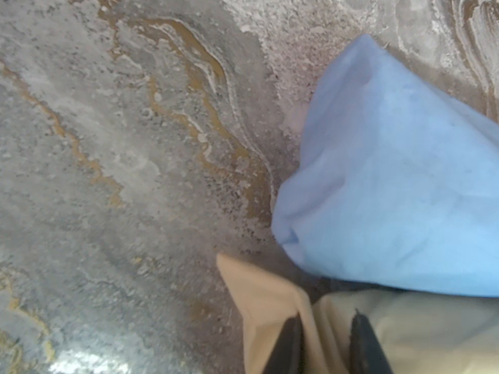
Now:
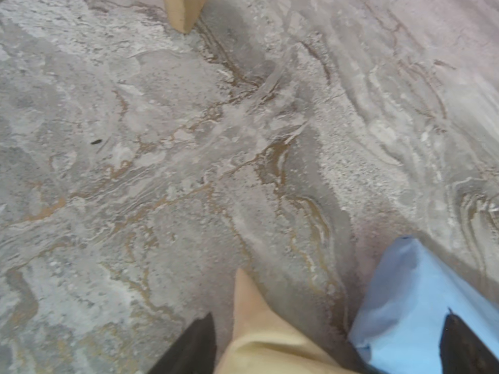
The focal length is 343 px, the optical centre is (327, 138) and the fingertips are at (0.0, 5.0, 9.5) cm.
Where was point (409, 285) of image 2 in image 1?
[361, 112]
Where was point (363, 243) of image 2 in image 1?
[290, 81]
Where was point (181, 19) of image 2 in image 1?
out of view
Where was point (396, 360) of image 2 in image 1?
[342, 248]
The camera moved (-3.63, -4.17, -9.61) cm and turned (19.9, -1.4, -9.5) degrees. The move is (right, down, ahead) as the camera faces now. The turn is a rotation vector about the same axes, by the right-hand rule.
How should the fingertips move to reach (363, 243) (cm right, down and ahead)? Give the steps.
Same point in image 1: (290, 81)
Lens distortion: small
Without the rotation = (290, 81) rotated by (-19.9, 1.4, 9.5) degrees = (298, 196)
Parallax in x = 298 - 363 = -65 px
Pixels from centre = 298 - 327 = -29 px
Depth = (focal length × move right - pixels from centre × move ahead) / parallax = (343 × (-3.63) - (-29) × (-9.61)) / (-65) = (-1245.09 - 278.69) / (-65) = -1523.78 / (-65) = 23.4 cm
Right of the camera ≈ 2.5 cm
Down from the camera ≈ 6.7 cm
Offset = (right, down, depth) - fingertips = (2.5, 6.7, 23.4) - (0.0, 5.0, 9.5) = (2.5, 1.7, 13.9) cm
If I closed now, would that point be between the fingertips? no
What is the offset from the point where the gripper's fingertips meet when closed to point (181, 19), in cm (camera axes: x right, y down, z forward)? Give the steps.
Same point in image 1: out of view, so can't triangulate
Depth ≈ 22.4 cm
Right of the camera ≈ -9.5 cm
Down from the camera ≈ -7.3 cm
Offset = (right, down, depth) - fingertips = (-9.5, -7.3, 22.4) - (0.0, 5.0, 9.5) = (-9.5, -12.3, 12.9) cm
If I closed now, would that point be between the fingertips? no
